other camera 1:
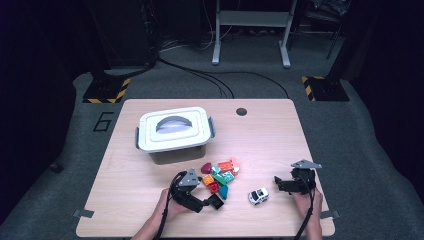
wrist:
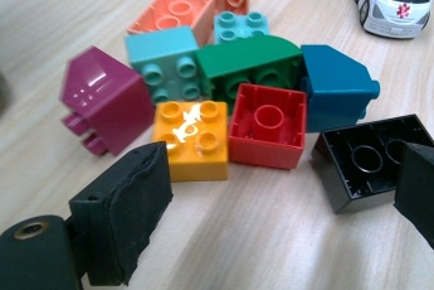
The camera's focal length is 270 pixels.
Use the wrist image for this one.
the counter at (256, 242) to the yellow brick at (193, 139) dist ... 52 millimeters
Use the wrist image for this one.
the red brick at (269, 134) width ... 33 millimeters
